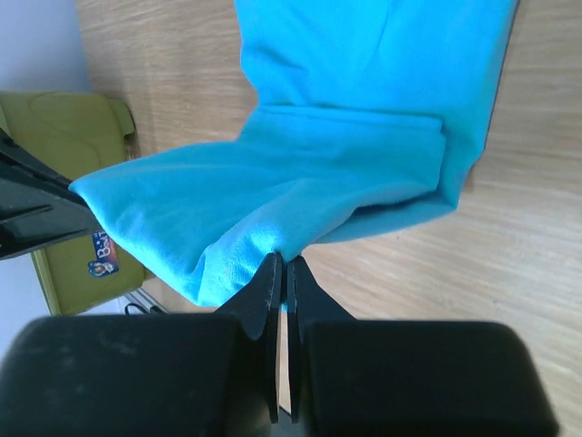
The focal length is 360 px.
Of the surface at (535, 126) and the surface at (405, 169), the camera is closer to the surface at (535, 126).
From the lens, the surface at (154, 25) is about 0.446 metres away.
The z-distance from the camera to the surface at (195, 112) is 0.433 metres.
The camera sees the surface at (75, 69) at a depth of 0.677 metres.
